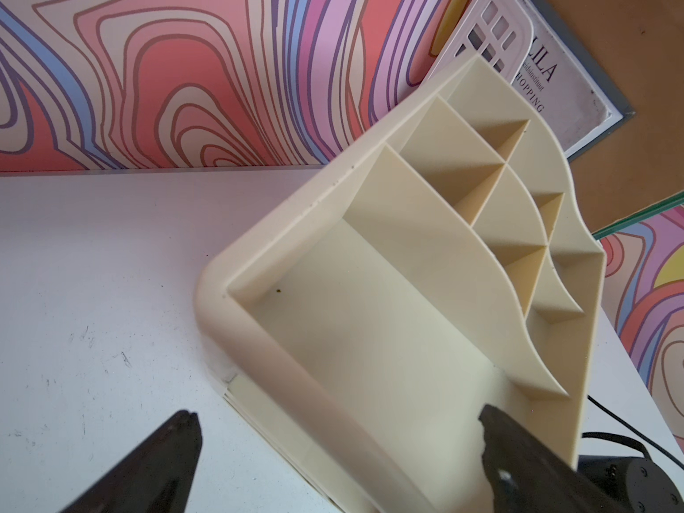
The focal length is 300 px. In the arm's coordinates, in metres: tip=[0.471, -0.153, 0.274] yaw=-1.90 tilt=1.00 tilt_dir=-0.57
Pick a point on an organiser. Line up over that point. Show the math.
Organiser: pixel (402, 303)
Spot straight below the gripper: (336, 427)
Offset right in the picture: about 0.046 m
Offset up in the picture: about 0.054 m
Picture right, in the arm's axes = (cos(yaw), sin(yaw)) = (cos(-1.90), sin(-1.90)) = (-0.323, -0.946)
Picture up, in the arm's axes = (-sin(yaw), cos(yaw)) = (0.946, -0.323)
Move = offset right * picture right + offset up * picture up = 0.046 * (-0.323, -0.946) + 0.054 * (0.946, -0.323) = (0.036, -0.061) m
Target = tip + move = (0.471, -0.153) + (0.036, -0.061) = (0.507, -0.214) m
Length of the move = sqrt(0.036^2 + (-0.061)^2) = 0.071 m
Lined up to begin with (within 0.02 m)? 0.071 >= 0.02, so no
